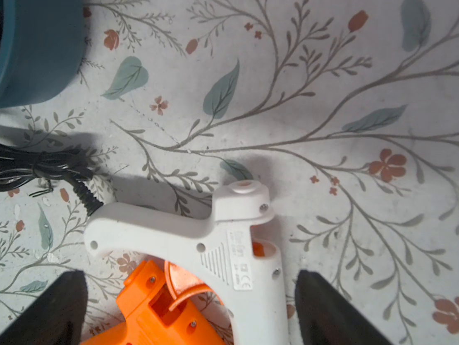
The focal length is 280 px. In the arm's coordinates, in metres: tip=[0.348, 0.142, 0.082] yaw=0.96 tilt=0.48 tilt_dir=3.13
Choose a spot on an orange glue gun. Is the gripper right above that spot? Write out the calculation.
Orange glue gun: pixel (151, 322)
Going straight down, the gripper lands at: (218, 228)
Gap right in the image ~ -0.039 m
Gap up in the image ~ -0.058 m
Image right, in the arm's axes = (cos(yaw), sin(yaw)) = (cos(0.96), sin(0.96)) = (0.574, 0.819)
Image up, in the arm's axes = (-sin(yaw), cos(yaw)) = (-0.819, 0.574)
Move = gap right * image right + gap up * image up = -0.039 * (0.574, 0.819) + (-0.058) * (-0.819, 0.574) = (0.025, -0.065) m
Target = tip + move = (0.348, 0.142) + (0.025, -0.065) = (0.373, 0.077) m
Length of the move = sqrt(0.025**2 + (-0.065)**2) = 0.070 m
Lined up (within 0.02 m)? 0.070 >= 0.02, so no
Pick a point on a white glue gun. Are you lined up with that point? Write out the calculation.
White glue gun: pixel (182, 231)
Going straight down, the gripper lands at: (218, 228)
Gap right in the image ~ -0.021 m
Gap up in the image ~ -0.005 m
Image right, in the arm's axes = (cos(yaw), sin(yaw)) = (cos(0.96), sin(0.96)) = (0.574, 0.819)
Image up, in the arm's axes = (-sin(yaw), cos(yaw)) = (-0.819, 0.574)
Move = gap right * image right + gap up * image up = -0.021 * (0.574, 0.819) + (-0.005) * (-0.819, 0.574) = (-0.008, -0.020) m
Target = tip + move = (0.348, 0.142) + (-0.008, -0.020) = (0.340, 0.122) m
Length of the move = sqrt((-0.008)**2 + (-0.020)**2) = 0.022 m
Lined up (within 0.02 m)? 0.022 >= 0.02, so no
